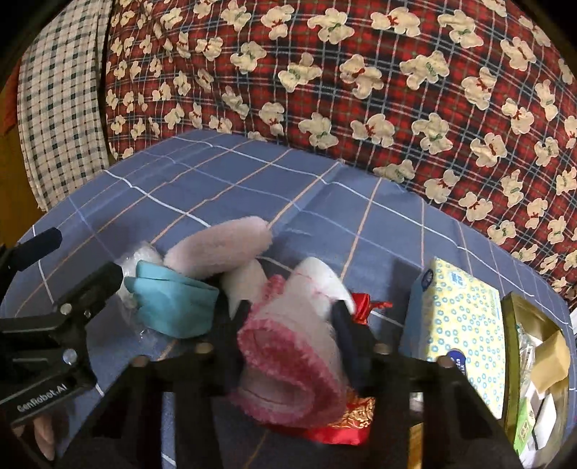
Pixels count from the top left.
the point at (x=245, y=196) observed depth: 27 cm
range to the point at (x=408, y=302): 19 cm
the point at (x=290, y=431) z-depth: 9 cm
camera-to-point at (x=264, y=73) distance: 30 cm
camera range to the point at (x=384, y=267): 22 cm
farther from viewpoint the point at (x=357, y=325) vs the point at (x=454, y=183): the point at (x=454, y=183)
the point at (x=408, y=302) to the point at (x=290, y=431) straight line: 16 cm
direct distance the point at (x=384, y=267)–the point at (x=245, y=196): 19 cm
